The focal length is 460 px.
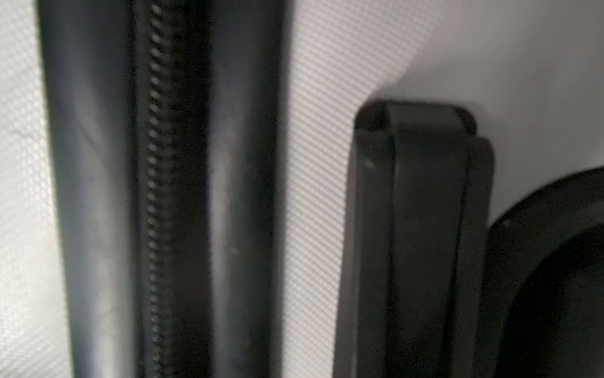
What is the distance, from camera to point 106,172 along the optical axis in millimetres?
82

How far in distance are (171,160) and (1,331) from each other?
1.79 inches

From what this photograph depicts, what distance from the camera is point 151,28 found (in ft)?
0.26

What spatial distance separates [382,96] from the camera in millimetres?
80

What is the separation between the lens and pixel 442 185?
0.07 m

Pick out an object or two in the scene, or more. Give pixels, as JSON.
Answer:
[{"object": "black handle", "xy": [414, 243]}]

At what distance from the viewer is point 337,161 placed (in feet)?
0.27

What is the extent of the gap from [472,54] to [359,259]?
0.132 feet

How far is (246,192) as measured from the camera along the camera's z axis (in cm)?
8.4

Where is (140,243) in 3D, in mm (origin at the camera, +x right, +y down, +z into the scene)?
(-26, 9, 85)

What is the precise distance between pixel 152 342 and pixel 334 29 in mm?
61

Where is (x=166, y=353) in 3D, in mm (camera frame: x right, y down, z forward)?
(-24, 28, 90)

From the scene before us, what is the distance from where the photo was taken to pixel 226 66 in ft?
0.27

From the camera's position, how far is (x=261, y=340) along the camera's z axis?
91 mm

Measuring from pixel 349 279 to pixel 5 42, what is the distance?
0.07 m
